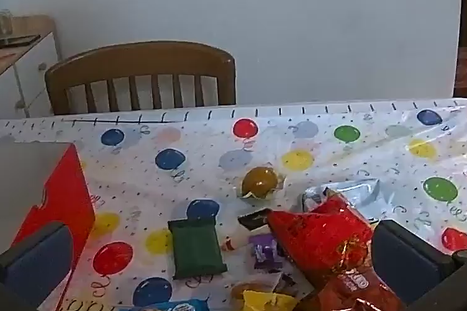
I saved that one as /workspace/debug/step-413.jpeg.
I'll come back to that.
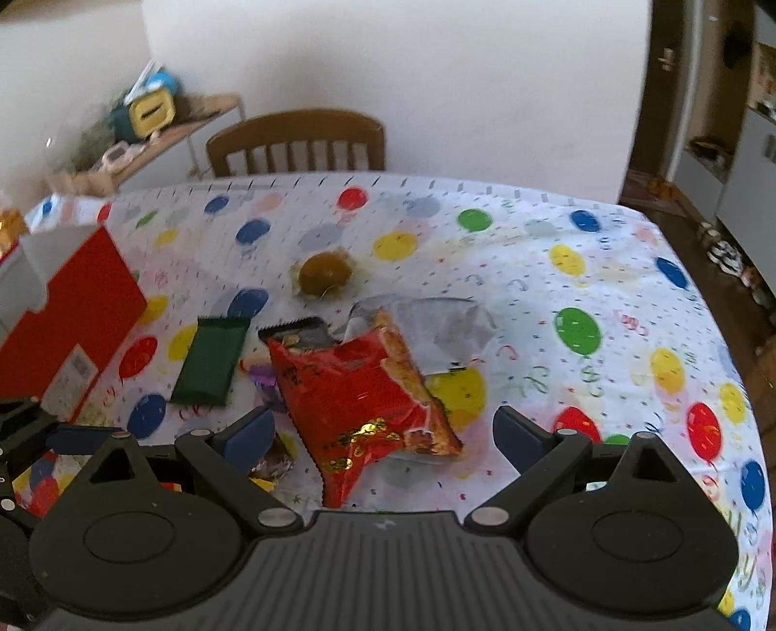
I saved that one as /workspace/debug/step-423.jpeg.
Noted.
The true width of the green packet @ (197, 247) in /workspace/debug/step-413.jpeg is 4.9 cm.
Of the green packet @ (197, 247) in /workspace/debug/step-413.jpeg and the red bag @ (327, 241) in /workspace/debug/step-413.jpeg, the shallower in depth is the red bag.
